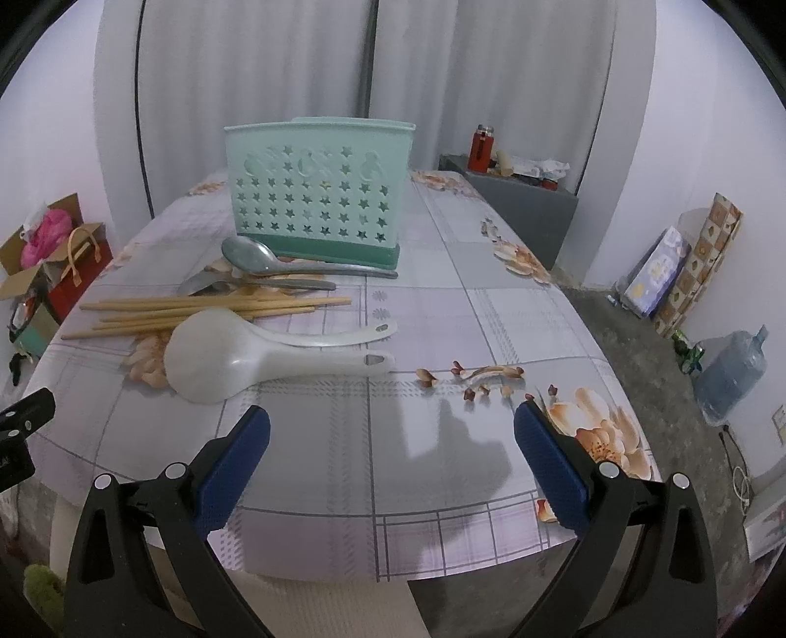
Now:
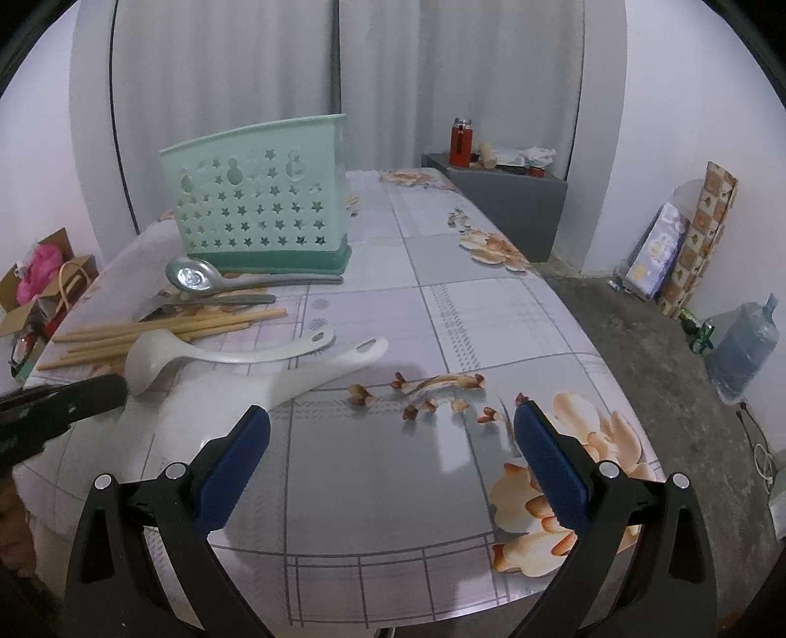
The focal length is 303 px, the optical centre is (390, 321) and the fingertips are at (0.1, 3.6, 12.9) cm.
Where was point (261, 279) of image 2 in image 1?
[316, 266]
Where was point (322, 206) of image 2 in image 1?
[389, 207]
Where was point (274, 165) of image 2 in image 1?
[349, 162]
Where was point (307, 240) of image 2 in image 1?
[367, 235]
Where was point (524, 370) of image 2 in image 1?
[553, 367]
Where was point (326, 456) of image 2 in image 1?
[403, 429]
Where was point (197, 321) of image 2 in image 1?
[258, 301]
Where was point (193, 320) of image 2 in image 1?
[254, 300]
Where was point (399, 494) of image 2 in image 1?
[465, 460]
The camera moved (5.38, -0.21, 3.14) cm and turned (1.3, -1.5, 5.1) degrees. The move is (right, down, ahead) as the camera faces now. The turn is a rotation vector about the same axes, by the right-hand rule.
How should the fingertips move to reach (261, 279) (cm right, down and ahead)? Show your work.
In image 1: (316, 266)
Lens distortion: too large to triangulate
Estimated depth ≈ 26.9 cm
Right of the camera ≈ -12.3 cm
Down from the camera ≈ -4.1 cm
From the fingertips = (right, down, depth) - fingertips = (-12.3, -4.1, 26.9) - (0.1, 3.6, 12.9) = (-12.4, -7.7, 14.0) cm
If I closed now, would that point be between the fingertips? no
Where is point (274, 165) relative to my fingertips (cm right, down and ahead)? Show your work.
In image 1: (349, 162)
Lens distortion: too large to triangulate
Estimated depth ≈ 21.4 cm
Right of the camera ≈ -9.6 cm
Down from the camera ≈ -13.0 cm
From the fingertips = (right, down, depth) - fingertips = (-9.6, -13.0, 21.4) - (0.1, 3.6, 12.9) = (-9.7, -16.6, 8.5) cm
If I closed now, would that point be between the fingertips? no
